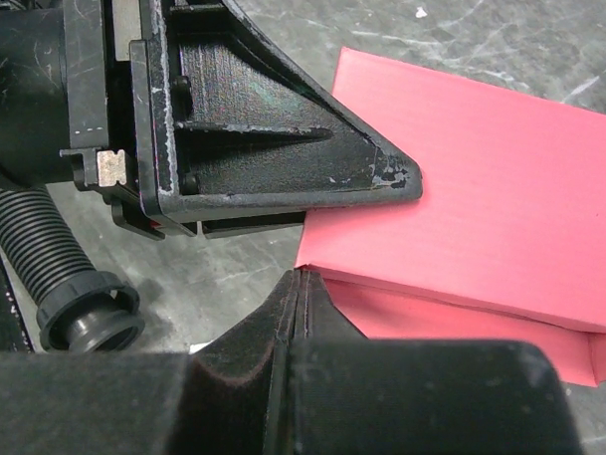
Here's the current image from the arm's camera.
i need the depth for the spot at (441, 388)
Roughly 3.1 cm
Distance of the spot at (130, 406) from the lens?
Roughly 3.1 cm
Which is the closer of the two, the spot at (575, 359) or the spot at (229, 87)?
The spot at (229, 87)
